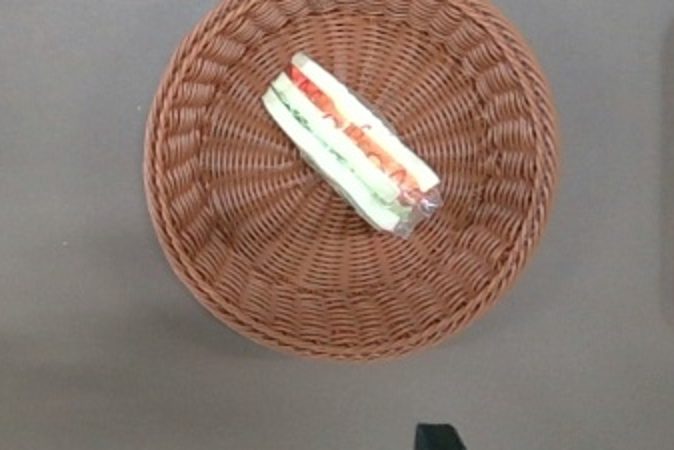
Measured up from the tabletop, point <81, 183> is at 0.0 inches.
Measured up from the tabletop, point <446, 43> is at 0.8 inches.
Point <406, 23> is 0.6 inches above the tabletop.
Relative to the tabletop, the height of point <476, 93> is 0.7 inches.
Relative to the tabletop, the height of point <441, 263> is 0.7 inches.
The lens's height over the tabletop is 23.6 inches.
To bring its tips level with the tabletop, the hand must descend 17.6 inches.
